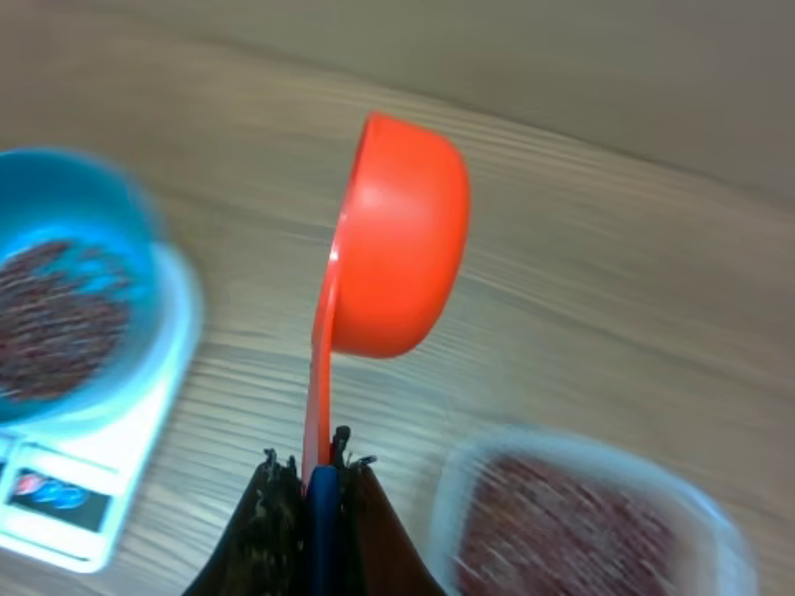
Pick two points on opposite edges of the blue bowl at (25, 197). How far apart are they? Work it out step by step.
Physical size ~ 16.1 cm
Edges: (1, 155), (6, 423)
Size in the image = sqrt((6 - 1)**2 + (423 - 155)**2) = 268 px
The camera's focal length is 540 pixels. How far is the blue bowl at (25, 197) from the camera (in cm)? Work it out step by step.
Depth = focal length * physical size / size in the image = 540 * 16.1 / 268 = 32.4 cm
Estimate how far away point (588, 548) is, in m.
0.320
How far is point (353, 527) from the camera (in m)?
0.070
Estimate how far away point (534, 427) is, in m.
0.373
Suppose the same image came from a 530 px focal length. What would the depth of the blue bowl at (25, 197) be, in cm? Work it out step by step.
Depth = focal length * physical size / size in the image = 530 * 16.1 / 268 = 31.8 cm
